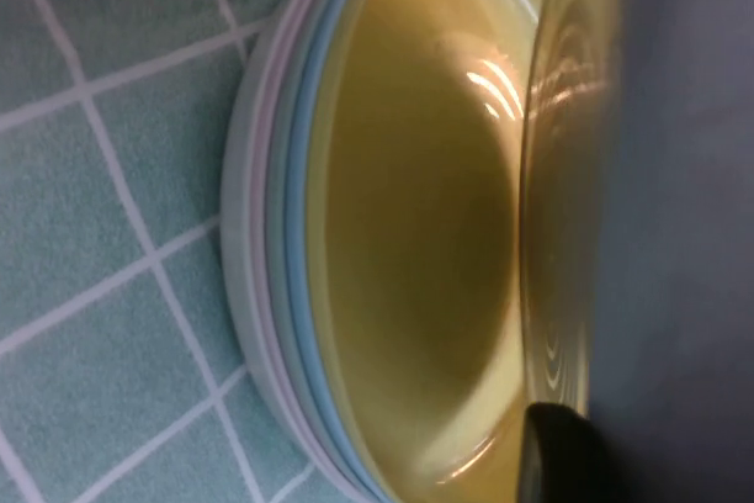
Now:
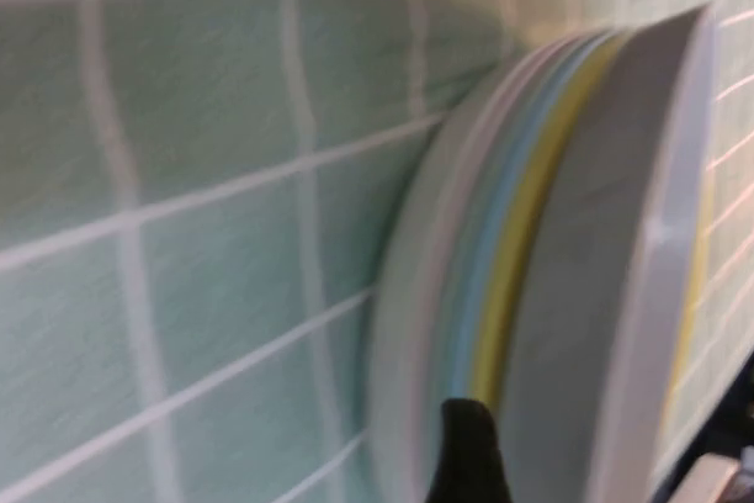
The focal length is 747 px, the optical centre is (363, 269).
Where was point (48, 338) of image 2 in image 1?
out of view
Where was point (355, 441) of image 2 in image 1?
[235, 377]
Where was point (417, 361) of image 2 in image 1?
[262, 283]
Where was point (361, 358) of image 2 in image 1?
[221, 289]
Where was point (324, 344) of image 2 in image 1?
[167, 281]
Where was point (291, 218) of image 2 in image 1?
[86, 151]
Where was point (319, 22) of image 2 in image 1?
out of view
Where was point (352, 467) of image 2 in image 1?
[236, 403]
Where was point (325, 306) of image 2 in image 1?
[159, 240]
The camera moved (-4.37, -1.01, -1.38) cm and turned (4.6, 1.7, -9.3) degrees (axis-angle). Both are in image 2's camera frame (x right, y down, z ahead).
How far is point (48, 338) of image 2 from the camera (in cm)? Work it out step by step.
In image 1: out of view, so can't triangulate
Depth ≈ 13.2 cm
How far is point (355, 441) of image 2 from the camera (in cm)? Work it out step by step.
In image 1: (235, 377)
Lens distortion: small
With the camera's turn undone = (235, 377) rotated by (-4.6, -1.7, 9.3) degrees = (189, 415)
Shift in x = 189 − 355 = -166 px
Pixels from centre = 189 − 363 = -174 px
Depth = (focal length × move right − pixels from centre × move ahead) / shift = (747 × (-4.37) − (-174) × (-1.38)) / (-166) = (-3264.39 − 240.12) / (-166) = -3504.51 / (-166) = 21.1 cm
